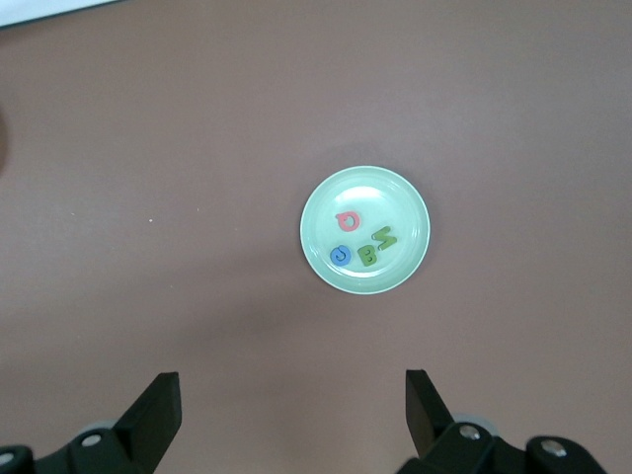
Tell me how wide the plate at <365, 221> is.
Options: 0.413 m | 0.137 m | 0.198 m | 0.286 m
0.198 m
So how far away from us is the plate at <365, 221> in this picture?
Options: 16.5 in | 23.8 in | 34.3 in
23.8 in
